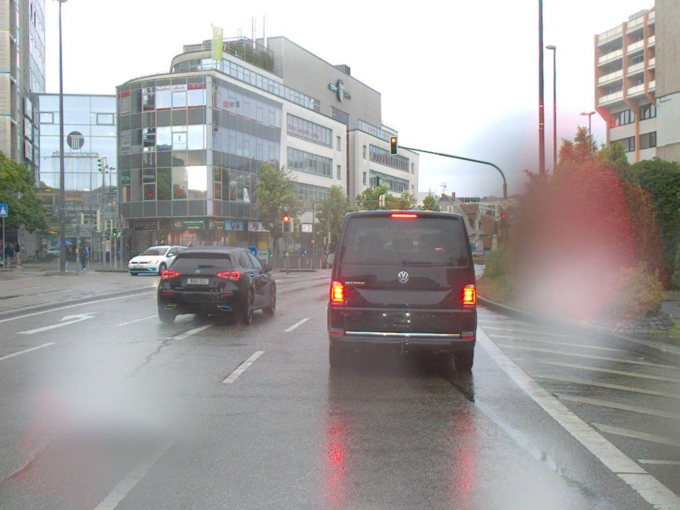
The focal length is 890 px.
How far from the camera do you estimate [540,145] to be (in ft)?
103

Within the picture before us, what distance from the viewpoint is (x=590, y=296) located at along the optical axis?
17120mm

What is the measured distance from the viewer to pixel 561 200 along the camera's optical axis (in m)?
19.1

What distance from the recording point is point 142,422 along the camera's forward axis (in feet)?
25.3

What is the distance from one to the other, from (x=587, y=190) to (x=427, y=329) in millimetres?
8899

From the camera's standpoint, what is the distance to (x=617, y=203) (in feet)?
60.3

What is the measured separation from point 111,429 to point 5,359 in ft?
16.3

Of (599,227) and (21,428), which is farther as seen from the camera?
(599,227)

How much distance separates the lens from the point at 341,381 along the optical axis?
10633 millimetres

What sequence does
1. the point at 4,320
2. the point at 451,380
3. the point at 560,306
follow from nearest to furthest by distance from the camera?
the point at 451,380, the point at 4,320, the point at 560,306

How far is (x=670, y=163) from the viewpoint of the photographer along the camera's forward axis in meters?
29.5

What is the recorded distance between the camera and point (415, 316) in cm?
1065

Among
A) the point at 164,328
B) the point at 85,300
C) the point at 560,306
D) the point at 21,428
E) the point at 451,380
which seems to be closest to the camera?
the point at 21,428

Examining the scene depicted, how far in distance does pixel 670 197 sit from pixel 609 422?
71.8ft

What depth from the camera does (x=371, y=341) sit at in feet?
35.2

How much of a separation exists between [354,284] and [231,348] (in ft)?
11.2

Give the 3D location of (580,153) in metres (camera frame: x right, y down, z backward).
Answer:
(5.03, -2.03, -18.79)

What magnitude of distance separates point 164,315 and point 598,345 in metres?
7.80

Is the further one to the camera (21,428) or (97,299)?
(97,299)

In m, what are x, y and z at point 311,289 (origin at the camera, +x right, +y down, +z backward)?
(-0.34, 0.40, -10.80)

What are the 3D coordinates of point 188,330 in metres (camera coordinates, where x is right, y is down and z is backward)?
(-2.75, 1.31, -16.15)

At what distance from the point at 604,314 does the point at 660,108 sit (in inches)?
705

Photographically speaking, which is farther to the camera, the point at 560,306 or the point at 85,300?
the point at 85,300
